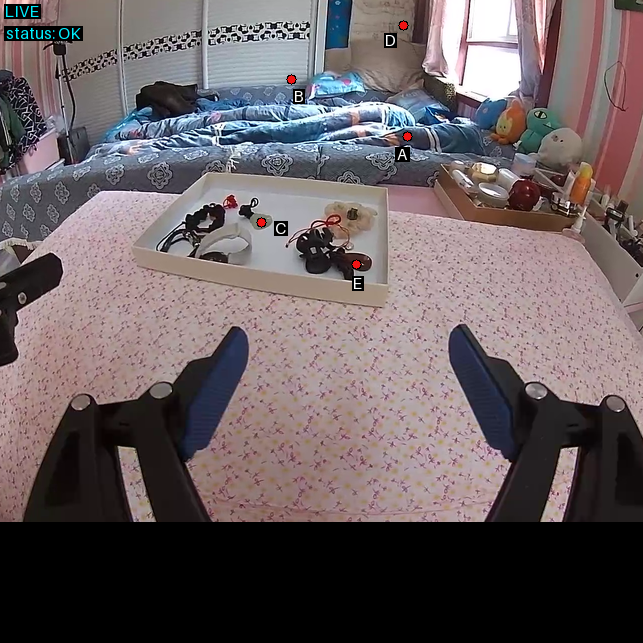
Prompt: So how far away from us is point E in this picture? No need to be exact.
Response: Looks like 37cm.

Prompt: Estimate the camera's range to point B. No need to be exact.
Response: It's roughly 227cm from the lens.

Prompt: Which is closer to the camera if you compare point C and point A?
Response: Point C, I think.

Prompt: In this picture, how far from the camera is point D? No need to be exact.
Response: About 197cm from the camera.

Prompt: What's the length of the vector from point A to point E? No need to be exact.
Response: I'd say 74cm.

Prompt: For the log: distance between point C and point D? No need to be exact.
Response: Straight line: 256cm.

